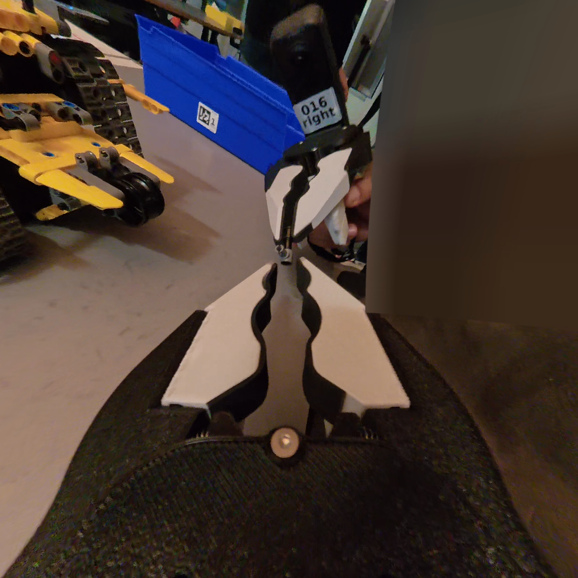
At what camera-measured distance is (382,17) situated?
3.024ft

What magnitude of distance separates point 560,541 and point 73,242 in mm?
318

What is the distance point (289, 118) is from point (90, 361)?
59.5cm

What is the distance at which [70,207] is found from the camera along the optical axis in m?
0.156

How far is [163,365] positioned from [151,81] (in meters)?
0.549

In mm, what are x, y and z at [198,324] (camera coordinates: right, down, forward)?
(-33, 13, 89)

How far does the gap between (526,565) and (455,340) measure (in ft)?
0.488

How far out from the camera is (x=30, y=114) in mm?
129

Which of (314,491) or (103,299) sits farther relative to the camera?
(103,299)

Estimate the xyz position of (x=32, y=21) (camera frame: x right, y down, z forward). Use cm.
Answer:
(-14.1, -14.7, 13.3)

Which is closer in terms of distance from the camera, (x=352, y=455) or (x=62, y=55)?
(x=352, y=455)

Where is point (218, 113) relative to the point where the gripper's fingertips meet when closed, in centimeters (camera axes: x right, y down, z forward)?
(-11.8, -27.9, 25.2)

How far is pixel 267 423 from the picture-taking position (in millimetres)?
164

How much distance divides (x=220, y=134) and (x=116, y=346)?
0.410 m

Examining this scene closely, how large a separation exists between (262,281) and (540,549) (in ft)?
0.503

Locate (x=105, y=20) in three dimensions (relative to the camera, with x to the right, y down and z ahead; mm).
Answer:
(-1097, -1606, 1449)

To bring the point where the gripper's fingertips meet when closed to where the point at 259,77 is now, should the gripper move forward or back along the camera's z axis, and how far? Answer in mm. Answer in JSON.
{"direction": "forward", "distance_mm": 369}

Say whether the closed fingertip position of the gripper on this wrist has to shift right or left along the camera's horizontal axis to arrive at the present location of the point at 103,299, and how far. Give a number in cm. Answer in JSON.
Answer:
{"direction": "left", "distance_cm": 13.2}

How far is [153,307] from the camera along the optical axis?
0.607 ft

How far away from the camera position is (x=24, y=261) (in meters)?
0.166

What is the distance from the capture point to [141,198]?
15.3cm

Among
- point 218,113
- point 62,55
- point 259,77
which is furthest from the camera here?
point 259,77

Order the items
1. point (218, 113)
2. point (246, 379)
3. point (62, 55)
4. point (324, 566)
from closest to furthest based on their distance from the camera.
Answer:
point (324, 566)
point (246, 379)
point (62, 55)
point (218, 113)

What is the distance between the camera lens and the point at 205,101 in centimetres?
40.2

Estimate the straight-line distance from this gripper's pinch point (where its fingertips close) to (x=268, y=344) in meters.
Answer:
0.084

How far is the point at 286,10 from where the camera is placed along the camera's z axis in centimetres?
110.5

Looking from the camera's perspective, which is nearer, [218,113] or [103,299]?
[103,299]
